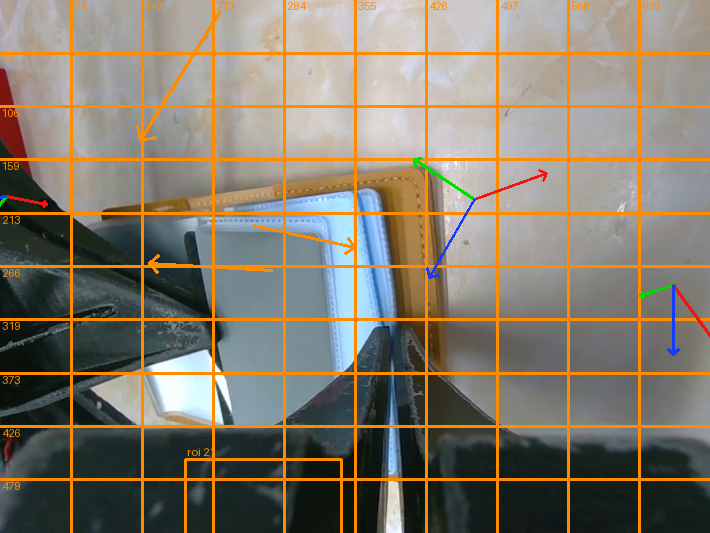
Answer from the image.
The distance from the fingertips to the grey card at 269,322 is 4.9 cm.
